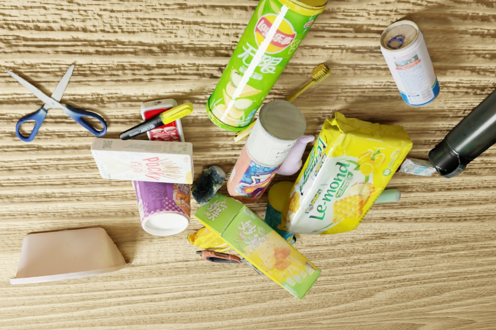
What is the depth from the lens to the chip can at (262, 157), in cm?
75.4
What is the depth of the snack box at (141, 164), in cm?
75.5
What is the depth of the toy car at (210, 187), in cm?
85.5
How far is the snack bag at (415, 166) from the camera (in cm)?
90.0
